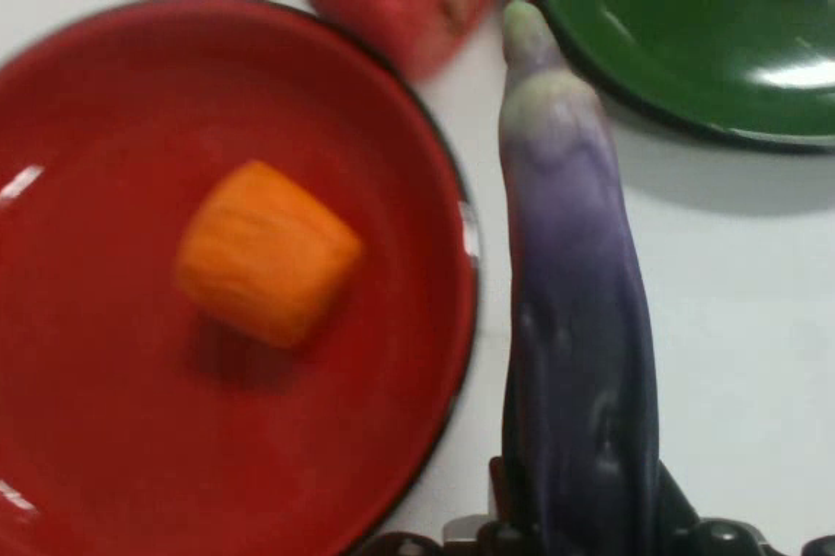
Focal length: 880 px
The real width of the orange chunk @ (265, 252) is roughly 0.052m.
From the lens, the red plate @ (99, 481) is about 0.320m away.
Between the orange chunk @ (265, 252) and the green plate @ (723, 66), the one lying at greater depth is the green plate.
